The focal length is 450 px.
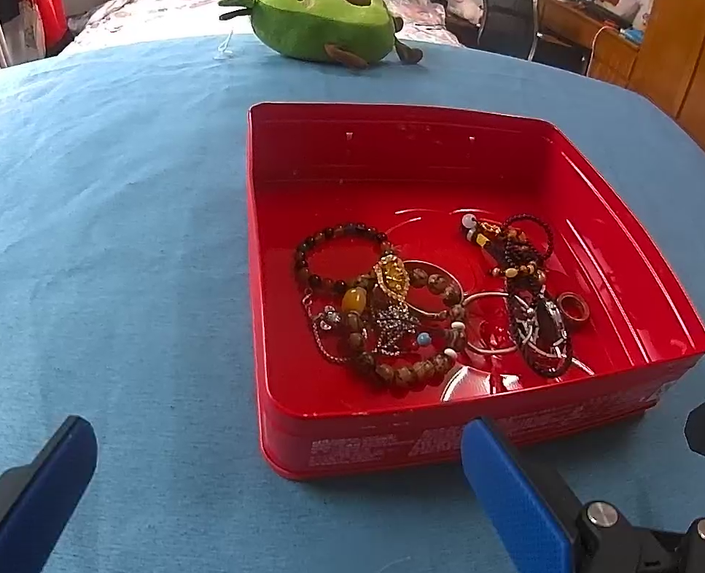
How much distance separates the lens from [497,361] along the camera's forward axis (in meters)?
0.251

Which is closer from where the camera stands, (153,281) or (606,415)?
(606,415)

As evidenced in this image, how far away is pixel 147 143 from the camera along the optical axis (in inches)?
13.94

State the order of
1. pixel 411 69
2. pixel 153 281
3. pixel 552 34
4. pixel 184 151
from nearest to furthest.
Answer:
pixel 153 281 < pixel 184 151 < pixel 411 69 < pixel 552 34

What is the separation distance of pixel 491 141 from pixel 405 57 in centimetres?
28.0

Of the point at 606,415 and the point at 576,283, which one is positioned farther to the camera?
the point at 576,283

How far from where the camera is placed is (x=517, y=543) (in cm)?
7.8

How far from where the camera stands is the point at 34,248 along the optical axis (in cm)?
25.7

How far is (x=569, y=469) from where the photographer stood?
0.698 ft

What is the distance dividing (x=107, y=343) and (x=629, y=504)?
315 mm

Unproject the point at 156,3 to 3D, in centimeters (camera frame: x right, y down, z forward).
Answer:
(-87.7, -138.5, 169.1)

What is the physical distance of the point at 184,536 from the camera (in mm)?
164

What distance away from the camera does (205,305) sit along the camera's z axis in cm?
24.8

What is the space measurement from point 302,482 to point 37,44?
7.763 ft

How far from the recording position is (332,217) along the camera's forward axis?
1.040ft

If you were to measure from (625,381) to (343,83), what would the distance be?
42.4 cm

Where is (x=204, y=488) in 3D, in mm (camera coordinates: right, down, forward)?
(-65, 92, 181)
